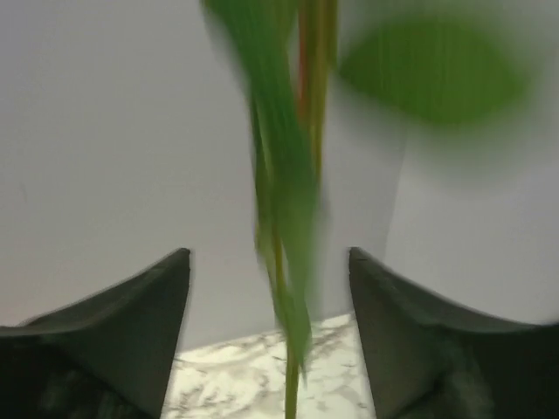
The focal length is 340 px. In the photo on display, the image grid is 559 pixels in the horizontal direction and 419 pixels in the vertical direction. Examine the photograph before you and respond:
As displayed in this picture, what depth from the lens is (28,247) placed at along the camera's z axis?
1.452 ft

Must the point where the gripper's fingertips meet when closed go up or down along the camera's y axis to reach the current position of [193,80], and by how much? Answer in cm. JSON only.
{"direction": "up", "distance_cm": 18.1}

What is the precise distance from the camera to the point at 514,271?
1.275 feet

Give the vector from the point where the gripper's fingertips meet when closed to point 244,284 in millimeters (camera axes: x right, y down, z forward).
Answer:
(-57, 104, 433)

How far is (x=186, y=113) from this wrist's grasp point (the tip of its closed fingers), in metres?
0.340

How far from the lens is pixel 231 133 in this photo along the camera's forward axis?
18.19 inches

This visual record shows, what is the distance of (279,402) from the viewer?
516 mm

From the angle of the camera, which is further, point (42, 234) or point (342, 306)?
point (342, 306)

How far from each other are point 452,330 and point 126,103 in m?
0.436

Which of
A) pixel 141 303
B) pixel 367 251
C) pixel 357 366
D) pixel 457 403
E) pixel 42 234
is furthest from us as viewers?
pixel 367 251

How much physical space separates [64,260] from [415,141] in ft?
1.757

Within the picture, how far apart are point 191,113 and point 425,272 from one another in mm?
417

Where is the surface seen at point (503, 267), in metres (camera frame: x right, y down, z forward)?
(0.261, 0.066, 0.400)

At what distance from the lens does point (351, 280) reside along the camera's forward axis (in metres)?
0.144

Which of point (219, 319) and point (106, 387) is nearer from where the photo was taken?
point (106, 387)

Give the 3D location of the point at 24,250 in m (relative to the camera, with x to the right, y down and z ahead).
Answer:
(-0.336, 0.051, 0.443)

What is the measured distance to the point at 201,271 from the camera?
54.3cm

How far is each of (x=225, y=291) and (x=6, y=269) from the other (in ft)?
0.999

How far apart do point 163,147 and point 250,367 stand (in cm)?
38.1

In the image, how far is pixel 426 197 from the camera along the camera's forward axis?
20.25 inches

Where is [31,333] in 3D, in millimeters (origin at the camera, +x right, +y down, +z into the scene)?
(-46, 22, 62)

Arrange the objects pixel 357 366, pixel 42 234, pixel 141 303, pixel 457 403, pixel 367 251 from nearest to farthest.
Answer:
pixel 457 403
pixel 141 303
pixel 42 234
pixel 357 366
pixel 367 251

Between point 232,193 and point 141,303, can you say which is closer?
point 141,303

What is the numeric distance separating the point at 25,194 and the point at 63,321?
0.433 m

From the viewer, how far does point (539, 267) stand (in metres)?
0.360

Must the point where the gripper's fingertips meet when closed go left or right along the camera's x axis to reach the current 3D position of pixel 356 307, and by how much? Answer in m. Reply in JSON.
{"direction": "right", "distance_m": 0.035}

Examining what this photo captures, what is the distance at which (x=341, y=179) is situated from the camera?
0.541 m
